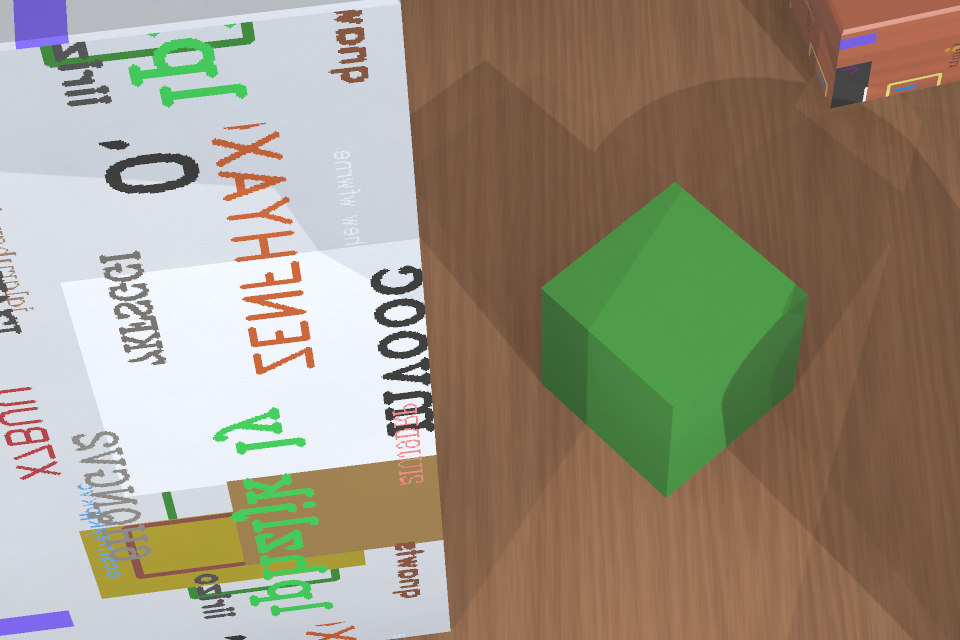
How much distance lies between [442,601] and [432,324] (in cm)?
7.7

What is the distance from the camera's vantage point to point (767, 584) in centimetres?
54.0

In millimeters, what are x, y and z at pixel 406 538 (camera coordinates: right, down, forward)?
(-14, 42, 498)

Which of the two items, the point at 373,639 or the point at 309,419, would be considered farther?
the point at 373,639

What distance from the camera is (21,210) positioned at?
1.281ft

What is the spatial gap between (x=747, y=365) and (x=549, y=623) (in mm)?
68

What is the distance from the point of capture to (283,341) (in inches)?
16.99

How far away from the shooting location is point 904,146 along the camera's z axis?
0.599m

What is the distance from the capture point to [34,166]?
38.1cm

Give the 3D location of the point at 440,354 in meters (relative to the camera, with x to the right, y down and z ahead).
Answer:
(-0.009, 0.008, 0.572)

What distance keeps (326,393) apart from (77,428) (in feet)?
0.143

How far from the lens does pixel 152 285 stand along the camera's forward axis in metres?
0.412

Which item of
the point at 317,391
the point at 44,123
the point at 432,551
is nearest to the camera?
the point at 44,123

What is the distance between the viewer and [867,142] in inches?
23.61

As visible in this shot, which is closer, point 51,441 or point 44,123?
point 44,123

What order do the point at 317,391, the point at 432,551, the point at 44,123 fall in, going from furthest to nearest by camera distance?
the point at 432,551 > the point at 317,391 > the point at 44,123

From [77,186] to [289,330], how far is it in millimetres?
55

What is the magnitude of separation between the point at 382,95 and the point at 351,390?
0.274 ft

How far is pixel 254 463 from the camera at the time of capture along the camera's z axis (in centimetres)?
46.5

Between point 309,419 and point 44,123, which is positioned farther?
point 309,419

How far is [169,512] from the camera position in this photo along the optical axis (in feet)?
1.563

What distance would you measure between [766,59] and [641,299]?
105 millimetres

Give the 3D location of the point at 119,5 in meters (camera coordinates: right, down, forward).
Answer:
(-0.050, -0.044, 0.361)
